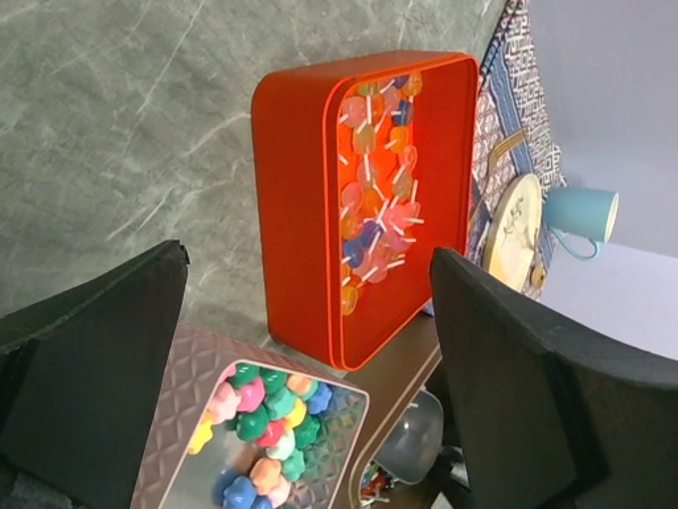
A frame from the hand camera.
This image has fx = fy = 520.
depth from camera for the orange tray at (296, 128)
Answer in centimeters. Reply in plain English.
Around 27.4 cm.
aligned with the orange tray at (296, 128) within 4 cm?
No.
